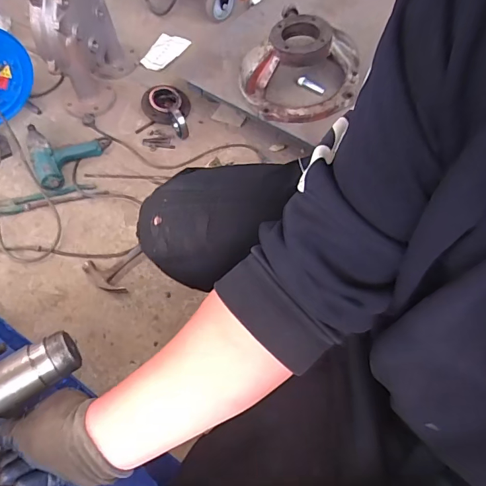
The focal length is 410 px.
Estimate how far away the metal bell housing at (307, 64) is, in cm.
112.9
